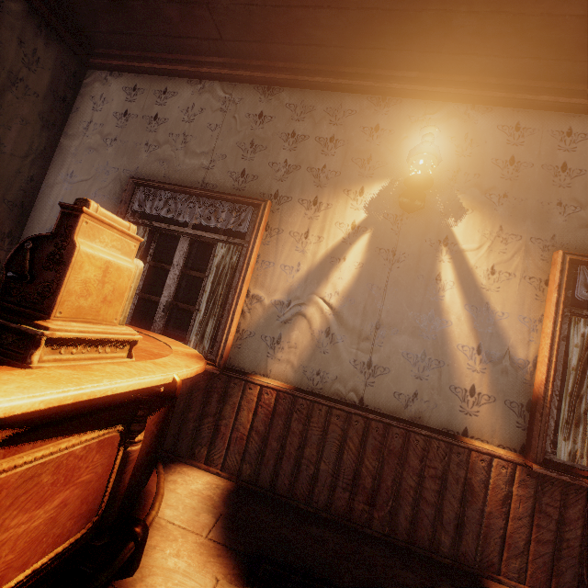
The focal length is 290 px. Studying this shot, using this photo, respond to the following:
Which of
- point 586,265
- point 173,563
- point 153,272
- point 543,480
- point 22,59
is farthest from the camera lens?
point 153,272

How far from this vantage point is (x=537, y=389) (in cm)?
220

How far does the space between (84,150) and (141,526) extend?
3.75 m

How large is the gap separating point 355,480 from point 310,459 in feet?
1.21

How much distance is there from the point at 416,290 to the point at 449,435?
1.15 meters

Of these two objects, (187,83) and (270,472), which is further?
(187,83)

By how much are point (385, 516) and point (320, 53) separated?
13.3 ft

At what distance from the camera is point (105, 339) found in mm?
1239

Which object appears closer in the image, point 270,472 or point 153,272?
point 270,472

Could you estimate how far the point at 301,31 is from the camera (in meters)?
2.67

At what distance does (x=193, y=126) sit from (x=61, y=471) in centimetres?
327

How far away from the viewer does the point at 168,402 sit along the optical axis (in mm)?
1640

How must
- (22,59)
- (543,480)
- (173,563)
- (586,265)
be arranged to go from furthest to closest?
(22,59) > (586,265) > (543,480) > (173,563)

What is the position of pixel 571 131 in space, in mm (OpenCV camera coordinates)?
(2391, -1395, 2529)

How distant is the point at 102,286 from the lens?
1.19 metres

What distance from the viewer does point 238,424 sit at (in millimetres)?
2508

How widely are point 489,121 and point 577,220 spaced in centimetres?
113

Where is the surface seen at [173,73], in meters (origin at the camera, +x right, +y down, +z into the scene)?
(-1.35, -2.46, 3.27)

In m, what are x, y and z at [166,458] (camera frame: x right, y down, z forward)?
(-1.09, 1.41, 2.52)

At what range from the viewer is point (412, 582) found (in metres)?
1.84

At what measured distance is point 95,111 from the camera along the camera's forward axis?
3430mm

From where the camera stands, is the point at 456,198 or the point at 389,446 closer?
the point at 389,446

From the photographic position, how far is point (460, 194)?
2.59 meters
